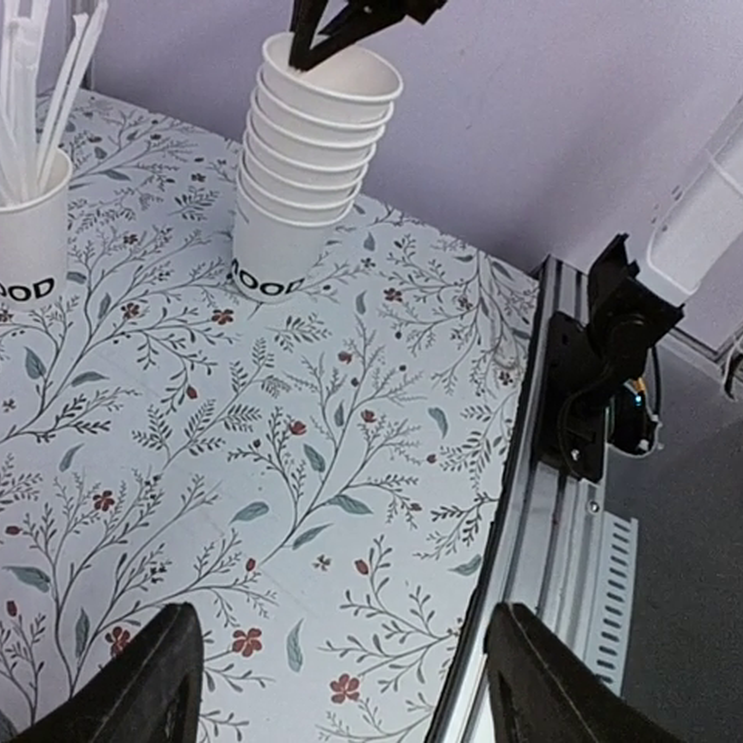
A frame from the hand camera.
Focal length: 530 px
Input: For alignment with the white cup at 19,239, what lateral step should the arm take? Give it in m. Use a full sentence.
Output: Measured sideways from the fingers, the position of the white cup at 19,239 is 0.223 metres left.
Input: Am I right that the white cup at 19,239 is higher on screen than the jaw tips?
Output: Yes.
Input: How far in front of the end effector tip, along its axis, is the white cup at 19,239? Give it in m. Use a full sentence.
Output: For the fingertips to be even with the white cup at 19,239, the arm must advance 0.251 metres.
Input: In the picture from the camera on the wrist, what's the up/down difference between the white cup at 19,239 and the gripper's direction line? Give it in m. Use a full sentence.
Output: To bring the jaws onto the white cup at 19,239 vertically in the wrist view, the gripper should travel 0.032 metres up.
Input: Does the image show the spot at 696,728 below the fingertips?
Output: Yes.
